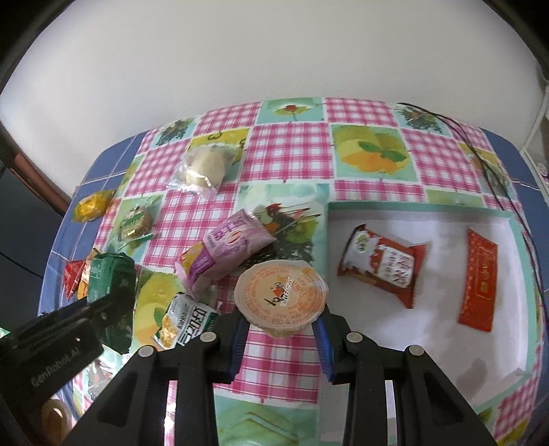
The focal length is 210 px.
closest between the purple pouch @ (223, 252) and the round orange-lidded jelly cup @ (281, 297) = The round orange-lidded jelly cup.
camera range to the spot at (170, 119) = 39.9 cm.
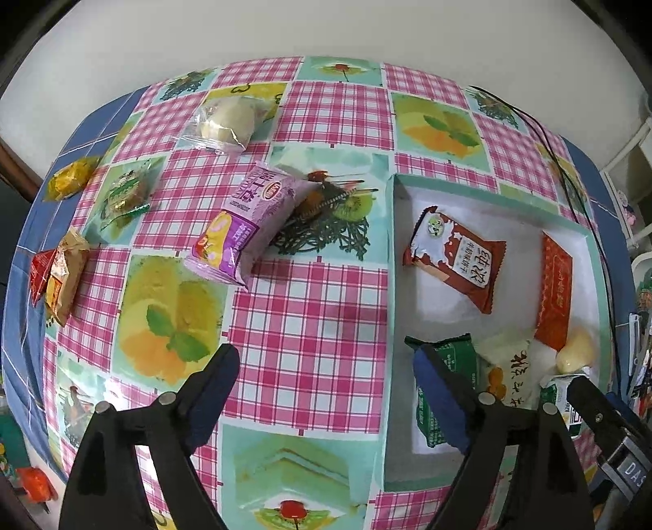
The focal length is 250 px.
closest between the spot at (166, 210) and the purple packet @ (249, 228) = The purple packet @ (249, 228).
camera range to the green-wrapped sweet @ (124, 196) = 18.7 cm.
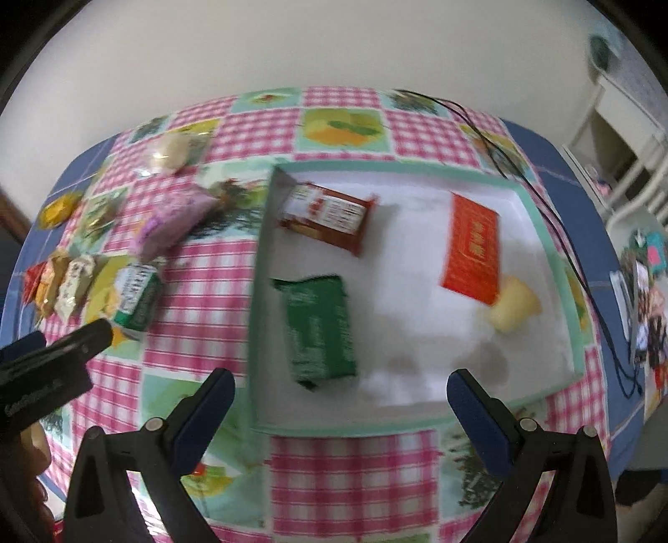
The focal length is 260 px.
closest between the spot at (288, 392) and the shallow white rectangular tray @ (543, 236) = The spot at (288, 392).
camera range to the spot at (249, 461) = 15.1 cm.
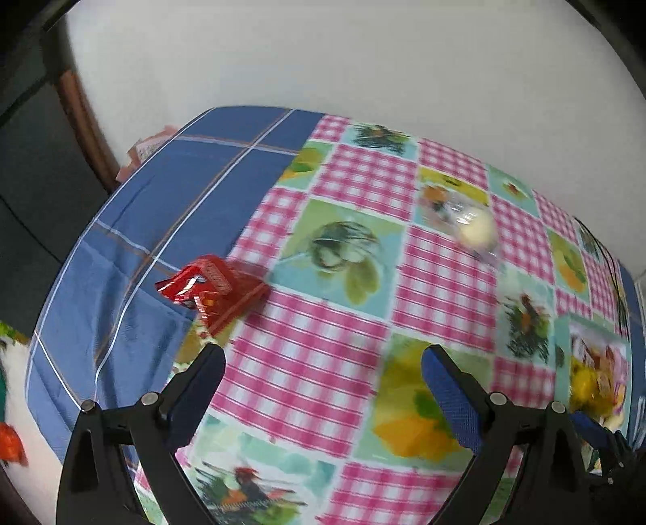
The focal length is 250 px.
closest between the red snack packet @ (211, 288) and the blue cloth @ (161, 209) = The red snack packet.
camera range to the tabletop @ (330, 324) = 21.6 cm.
